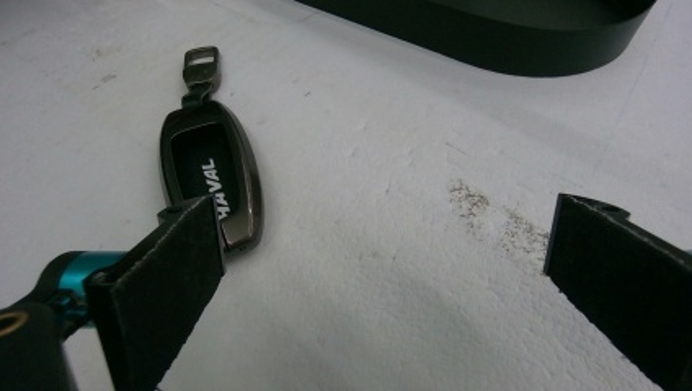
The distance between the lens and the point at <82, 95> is 21.0 centimetres.
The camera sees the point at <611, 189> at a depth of 16.0 centimetres.
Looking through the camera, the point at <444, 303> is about 13.2 centimetres away.
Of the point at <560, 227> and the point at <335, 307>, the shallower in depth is the point at <560, 227>.
